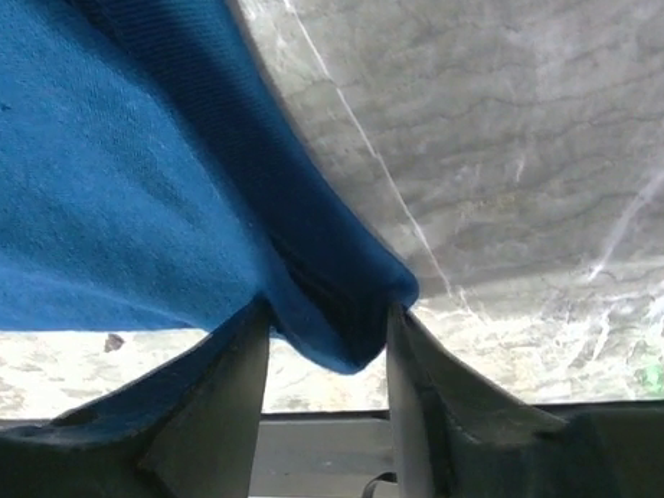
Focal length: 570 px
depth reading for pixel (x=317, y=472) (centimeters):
29.6
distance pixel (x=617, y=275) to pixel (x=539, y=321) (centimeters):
2.8
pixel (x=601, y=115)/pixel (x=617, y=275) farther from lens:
pixel (x=617, y=275)
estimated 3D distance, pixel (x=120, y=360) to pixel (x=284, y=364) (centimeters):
6.5
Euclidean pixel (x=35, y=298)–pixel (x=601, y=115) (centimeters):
15.8
